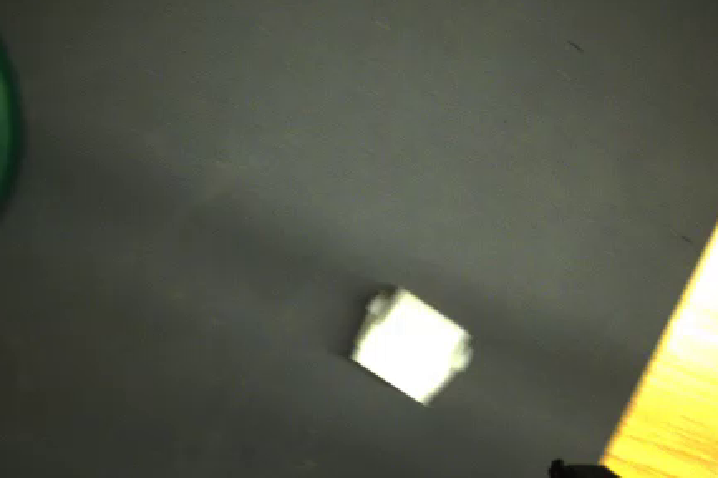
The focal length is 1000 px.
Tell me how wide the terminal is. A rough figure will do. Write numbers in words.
three centimetres
